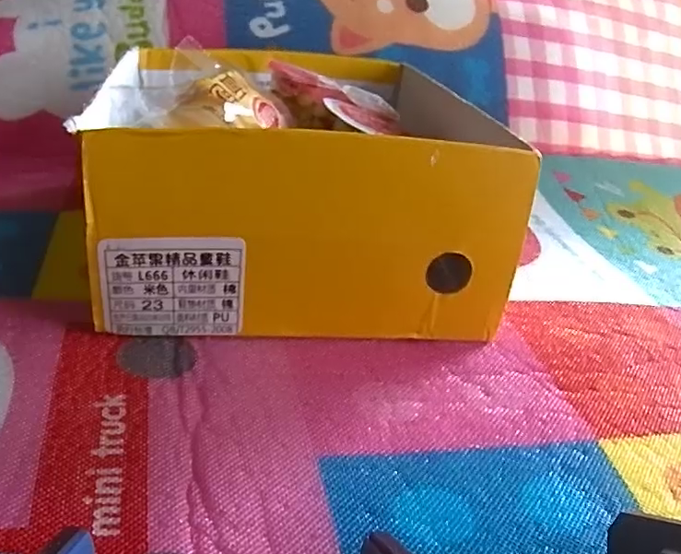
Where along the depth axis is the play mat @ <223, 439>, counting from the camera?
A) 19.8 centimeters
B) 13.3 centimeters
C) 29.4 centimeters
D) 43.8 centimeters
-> A)
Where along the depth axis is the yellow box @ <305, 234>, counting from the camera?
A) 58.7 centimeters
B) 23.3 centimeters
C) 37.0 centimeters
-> B)
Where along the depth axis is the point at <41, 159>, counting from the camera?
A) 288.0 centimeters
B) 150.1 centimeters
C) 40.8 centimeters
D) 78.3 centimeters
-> C)
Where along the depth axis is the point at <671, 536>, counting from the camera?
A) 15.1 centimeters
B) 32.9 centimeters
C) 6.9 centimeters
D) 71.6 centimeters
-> A)
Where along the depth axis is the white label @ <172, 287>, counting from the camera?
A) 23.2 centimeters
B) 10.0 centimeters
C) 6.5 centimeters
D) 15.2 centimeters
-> A)
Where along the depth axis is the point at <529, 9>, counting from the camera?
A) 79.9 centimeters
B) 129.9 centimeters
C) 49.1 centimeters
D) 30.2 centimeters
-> C)
